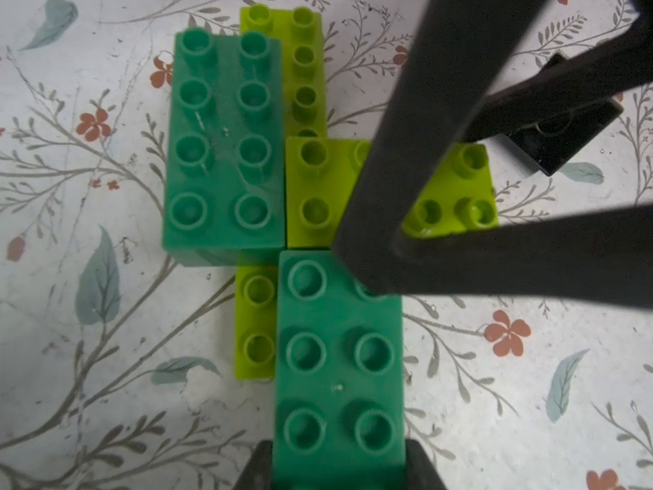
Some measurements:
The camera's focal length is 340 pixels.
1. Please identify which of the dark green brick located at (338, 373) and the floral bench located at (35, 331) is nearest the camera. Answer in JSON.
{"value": "dark green brick"}
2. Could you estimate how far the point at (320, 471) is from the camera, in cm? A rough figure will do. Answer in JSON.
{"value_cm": 7}
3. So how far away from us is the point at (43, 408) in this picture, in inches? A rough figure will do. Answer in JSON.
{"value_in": 4}
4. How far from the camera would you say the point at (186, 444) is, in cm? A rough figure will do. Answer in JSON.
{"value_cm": 11}
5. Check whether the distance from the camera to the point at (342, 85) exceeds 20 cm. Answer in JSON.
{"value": false}
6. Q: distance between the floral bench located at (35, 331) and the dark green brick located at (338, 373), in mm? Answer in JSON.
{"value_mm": 101}
